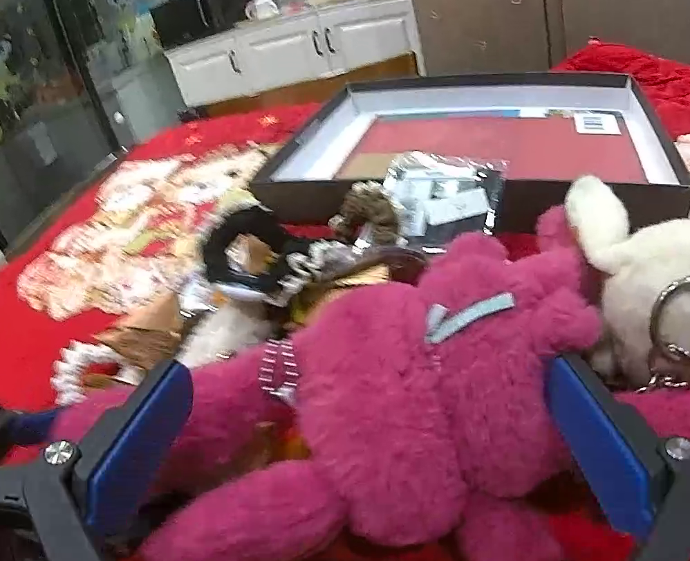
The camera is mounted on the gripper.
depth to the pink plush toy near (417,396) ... 11.6 centimetres
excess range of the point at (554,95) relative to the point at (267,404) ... 21.7 centimetres
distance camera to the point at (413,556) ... 13.6 centimetres
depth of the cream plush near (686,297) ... 10.2 centimetres
